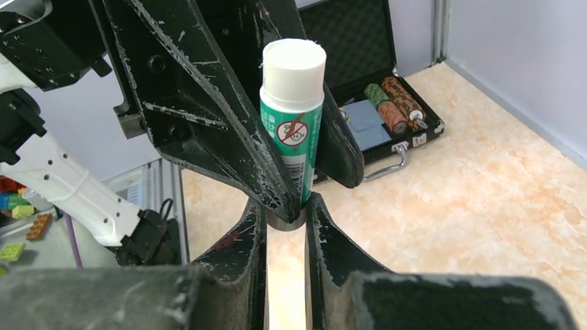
<question>How far left or right of the fingertips is the glue stick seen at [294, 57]? Tell me briefly.</question>
<answer>Looks like 2 mm to the right.</answer>
